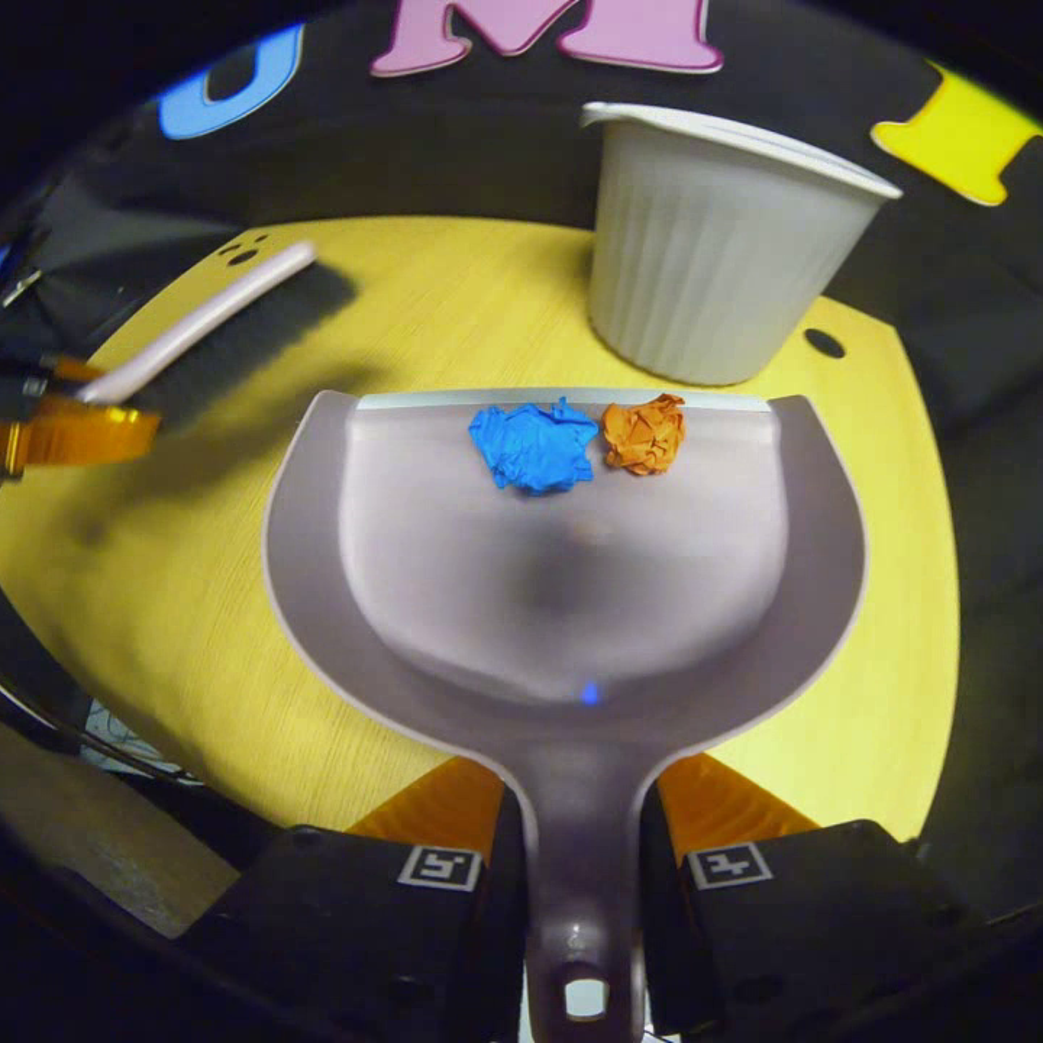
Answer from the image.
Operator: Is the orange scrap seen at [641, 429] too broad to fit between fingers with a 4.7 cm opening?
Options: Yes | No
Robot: No
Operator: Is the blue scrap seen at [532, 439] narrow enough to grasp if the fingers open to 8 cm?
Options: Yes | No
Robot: Yes
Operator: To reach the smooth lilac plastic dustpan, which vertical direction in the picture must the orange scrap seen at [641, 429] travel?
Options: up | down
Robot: down
